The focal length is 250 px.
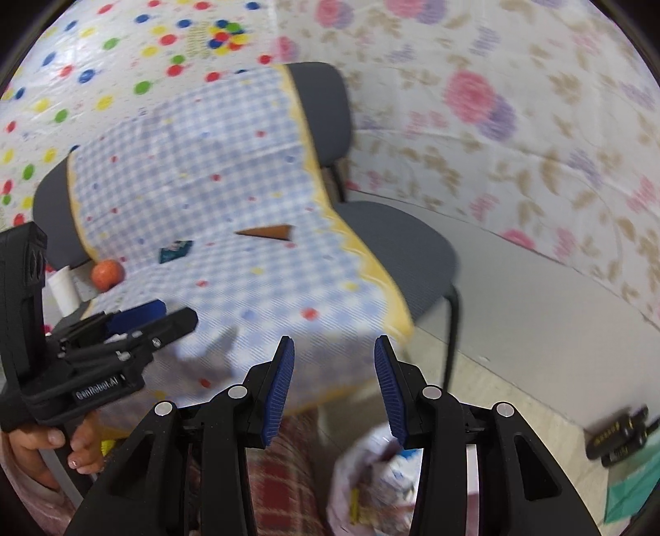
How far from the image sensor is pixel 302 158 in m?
0.488

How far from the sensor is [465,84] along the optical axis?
0.319m

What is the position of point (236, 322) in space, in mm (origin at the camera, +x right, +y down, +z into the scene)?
(-104, 45, 260)

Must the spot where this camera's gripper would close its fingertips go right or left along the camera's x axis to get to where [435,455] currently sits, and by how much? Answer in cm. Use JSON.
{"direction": "right", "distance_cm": 2.5}

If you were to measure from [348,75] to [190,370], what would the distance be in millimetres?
716

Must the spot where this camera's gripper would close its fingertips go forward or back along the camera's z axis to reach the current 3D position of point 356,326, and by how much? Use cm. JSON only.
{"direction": "forward", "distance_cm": 12.1}

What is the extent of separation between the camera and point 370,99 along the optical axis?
0.505 m

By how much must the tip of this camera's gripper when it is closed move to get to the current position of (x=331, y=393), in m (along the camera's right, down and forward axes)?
(-0.003, 0.089, 0.137)

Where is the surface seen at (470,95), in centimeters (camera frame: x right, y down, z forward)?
(25.8, -34.8, 32.8)

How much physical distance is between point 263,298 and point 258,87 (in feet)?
1.501

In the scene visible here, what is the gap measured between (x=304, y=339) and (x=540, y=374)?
0.643 m

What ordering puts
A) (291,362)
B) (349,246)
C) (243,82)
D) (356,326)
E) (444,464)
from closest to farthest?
(444,464)
(291,362)
(356,326)
(349,246)
(243,82)

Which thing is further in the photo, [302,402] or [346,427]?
[346,427]

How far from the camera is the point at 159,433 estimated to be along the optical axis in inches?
1.98

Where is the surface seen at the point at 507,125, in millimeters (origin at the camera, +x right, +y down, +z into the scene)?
(312, -278, 308)

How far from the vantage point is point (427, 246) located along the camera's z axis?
325 mm

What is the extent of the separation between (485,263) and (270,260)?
45.8 centimetres

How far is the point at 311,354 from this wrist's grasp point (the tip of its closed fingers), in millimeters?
118

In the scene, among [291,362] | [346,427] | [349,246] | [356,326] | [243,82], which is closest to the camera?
[291,362]

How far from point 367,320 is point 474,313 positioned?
47.8 cm

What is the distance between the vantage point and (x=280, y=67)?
0.409 meters

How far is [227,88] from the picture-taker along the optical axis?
15.54 inches

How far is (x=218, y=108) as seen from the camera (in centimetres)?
40.1

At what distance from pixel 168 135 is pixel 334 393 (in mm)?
567

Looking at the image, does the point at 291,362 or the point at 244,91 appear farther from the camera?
the point at 244,91

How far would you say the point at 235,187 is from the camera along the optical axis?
1.571ft

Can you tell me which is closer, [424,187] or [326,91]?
[326,91]
